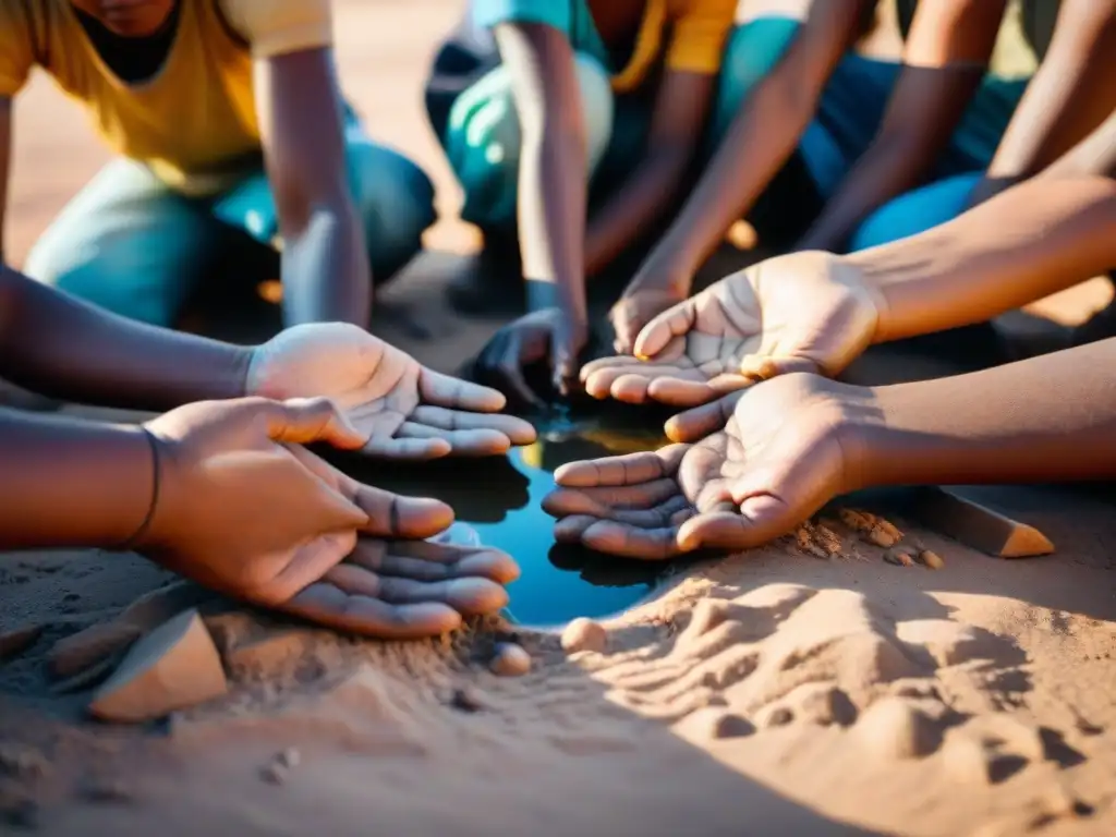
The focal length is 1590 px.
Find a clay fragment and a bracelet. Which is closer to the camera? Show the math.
Clay fragment: pixel (979, 525), depth ≈ 80.1 cm
Bracelet: pixel (153, 496), depth ≈ 67.2 cm
Depths: 67.2 < 80.1
Closer to the camera: bracelet
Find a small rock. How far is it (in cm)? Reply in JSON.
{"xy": [164, 672], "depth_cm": 64.7}
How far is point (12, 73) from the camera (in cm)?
99.9
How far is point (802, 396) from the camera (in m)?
0.823
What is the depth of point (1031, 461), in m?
0.807
